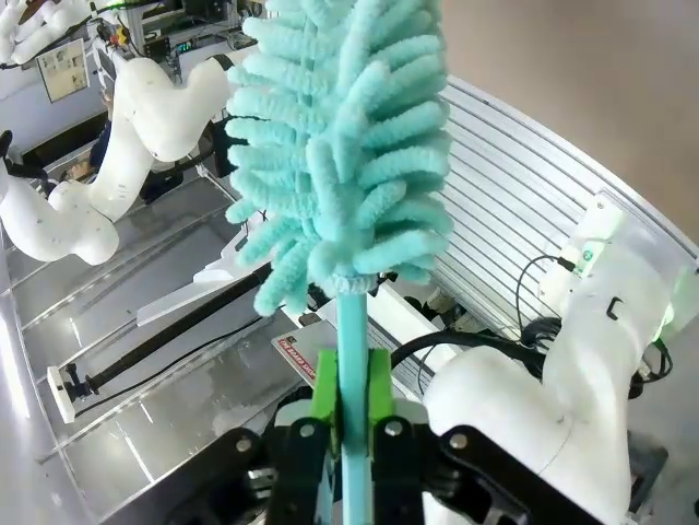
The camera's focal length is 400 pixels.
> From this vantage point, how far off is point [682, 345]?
452 millimeters.
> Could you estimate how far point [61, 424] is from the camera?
2337 millimeters.
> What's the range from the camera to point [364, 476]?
123 millimeters.
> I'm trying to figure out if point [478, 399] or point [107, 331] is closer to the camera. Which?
Point [478, 399].
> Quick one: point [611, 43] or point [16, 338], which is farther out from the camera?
Point [16, 338].
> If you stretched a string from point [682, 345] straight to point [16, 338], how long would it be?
4143 millimeters.
